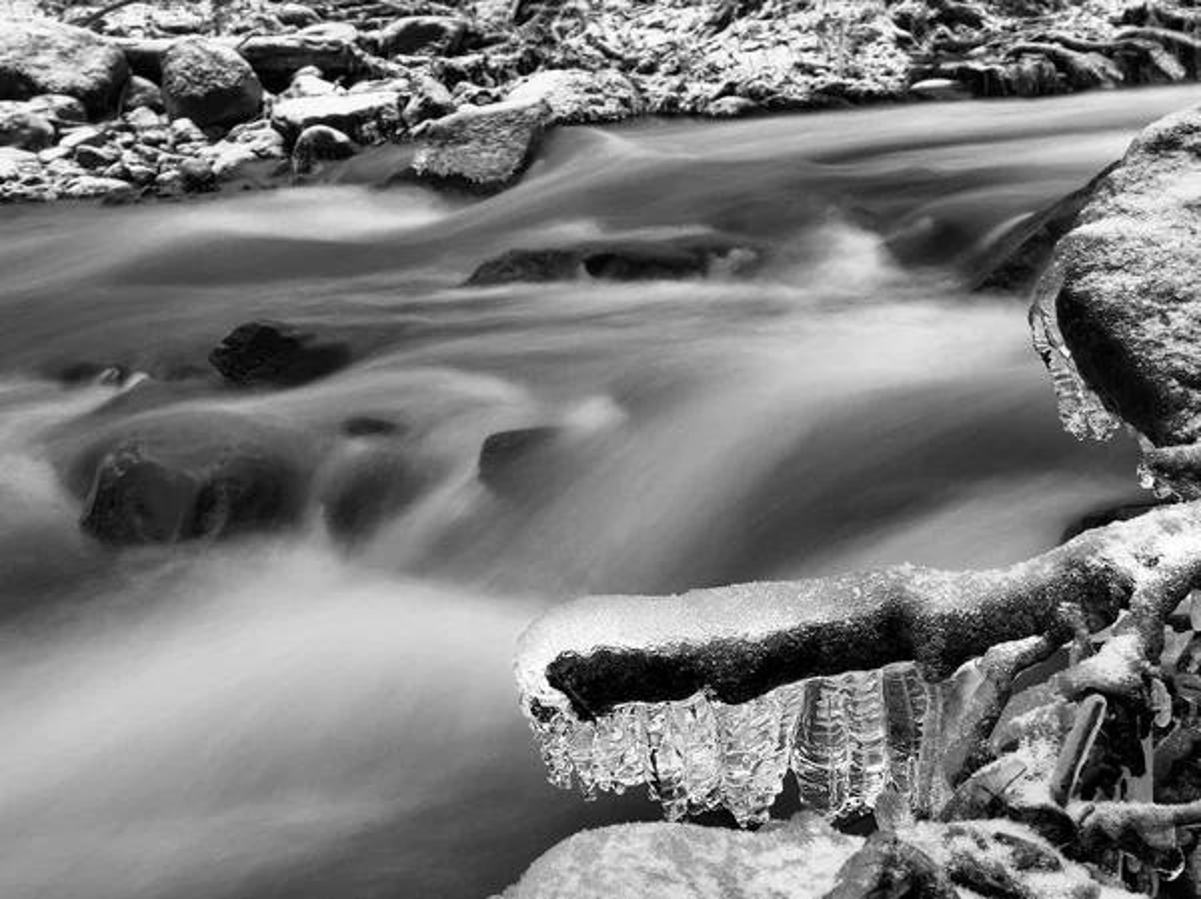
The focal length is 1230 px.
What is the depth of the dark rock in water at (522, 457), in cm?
502.0
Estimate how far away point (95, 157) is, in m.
10.258
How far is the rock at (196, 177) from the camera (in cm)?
974.2
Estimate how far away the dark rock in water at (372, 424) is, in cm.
542.2
